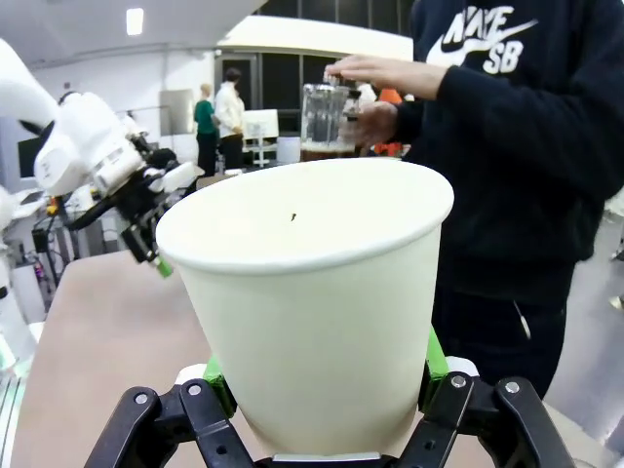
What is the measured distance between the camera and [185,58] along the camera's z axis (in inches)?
218.89

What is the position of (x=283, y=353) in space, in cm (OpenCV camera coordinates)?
(-0.6, 2.5, 7.7)

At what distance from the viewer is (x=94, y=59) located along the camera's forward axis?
15.510 feet

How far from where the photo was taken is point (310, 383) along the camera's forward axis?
81mm

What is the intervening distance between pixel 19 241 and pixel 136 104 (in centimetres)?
446.2

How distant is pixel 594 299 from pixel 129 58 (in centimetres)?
719.5

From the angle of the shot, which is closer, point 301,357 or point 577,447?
point 301,357

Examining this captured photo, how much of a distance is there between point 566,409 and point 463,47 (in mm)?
1726

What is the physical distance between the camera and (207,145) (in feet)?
15.142

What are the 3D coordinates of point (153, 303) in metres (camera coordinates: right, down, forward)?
(-0.311, 0.120, 0.644)

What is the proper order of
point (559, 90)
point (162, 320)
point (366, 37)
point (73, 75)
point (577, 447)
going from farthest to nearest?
point (366, 37)
point (73, 75)
point (577, 447)
point (162, 320)
point (559, 90)

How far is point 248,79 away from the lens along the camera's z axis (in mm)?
6152

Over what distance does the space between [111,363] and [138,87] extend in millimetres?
6266

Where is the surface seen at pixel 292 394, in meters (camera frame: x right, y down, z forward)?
(-0.005, 0.038, 0.084)

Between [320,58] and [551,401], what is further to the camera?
[320,58]

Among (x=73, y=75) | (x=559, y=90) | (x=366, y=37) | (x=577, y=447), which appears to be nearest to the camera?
(x=559, y=90)

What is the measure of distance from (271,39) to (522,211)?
6699 millimetres

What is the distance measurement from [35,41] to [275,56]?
14.462 feet

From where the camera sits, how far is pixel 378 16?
649.0 cm

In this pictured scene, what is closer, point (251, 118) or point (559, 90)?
point (559, 90)

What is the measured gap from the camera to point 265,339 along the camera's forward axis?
7.6 centimetres

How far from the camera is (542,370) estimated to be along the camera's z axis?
469mm

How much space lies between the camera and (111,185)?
0.472 meters
